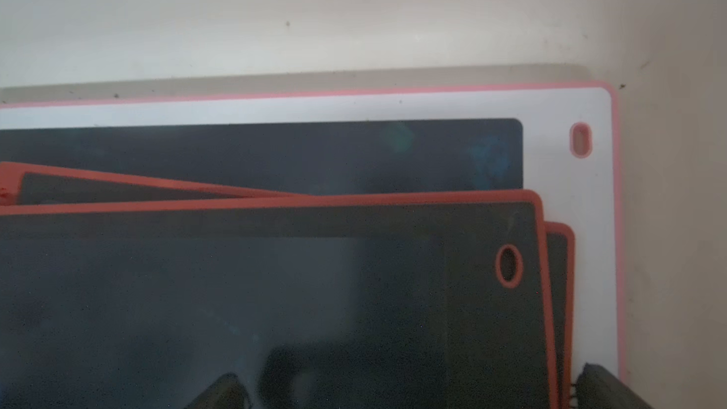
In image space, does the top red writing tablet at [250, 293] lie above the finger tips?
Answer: yes
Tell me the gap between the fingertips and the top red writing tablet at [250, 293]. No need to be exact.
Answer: roughly 5 cm
